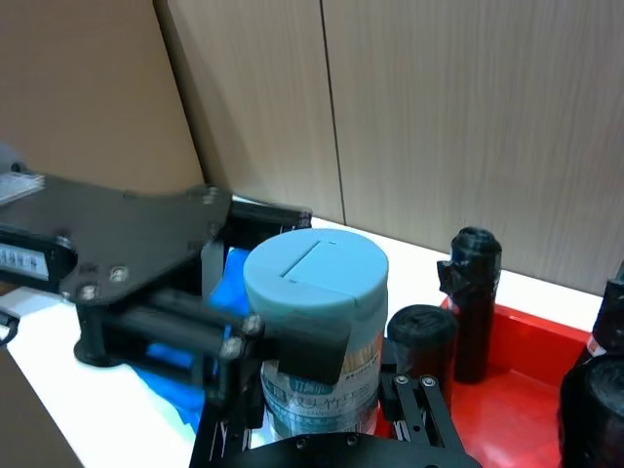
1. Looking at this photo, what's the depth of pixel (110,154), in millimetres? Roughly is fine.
749 millimetres
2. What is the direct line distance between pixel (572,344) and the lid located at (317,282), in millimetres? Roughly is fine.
332 millimetres
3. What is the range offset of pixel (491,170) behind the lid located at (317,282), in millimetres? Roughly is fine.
376 millimetres
